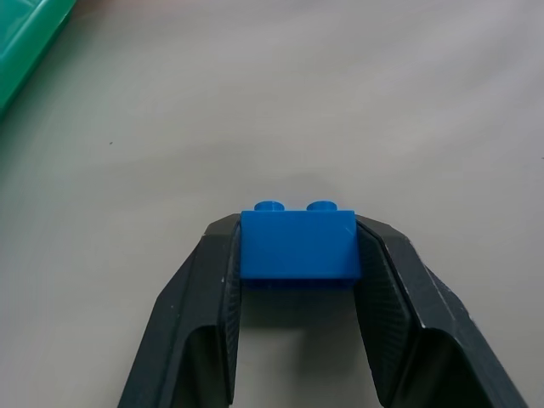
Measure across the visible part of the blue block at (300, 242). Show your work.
Actual size ≈ 1.9 cm
Opposite edges: (300, 210), (300, 280)
Size in pixels = 280 − 210 = 70 px
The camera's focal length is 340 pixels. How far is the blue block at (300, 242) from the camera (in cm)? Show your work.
Depth = focal length × actual size / size in pixels = 340 × 1.9 / 70 = 9.2 cm
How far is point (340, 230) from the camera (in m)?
0.09
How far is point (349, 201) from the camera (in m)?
0.11
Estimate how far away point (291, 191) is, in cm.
11.1
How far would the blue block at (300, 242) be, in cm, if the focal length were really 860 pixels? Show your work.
Depth = focal length × actual size / size in pixels = 860 × 1.9 / 70 = 23.3 cm
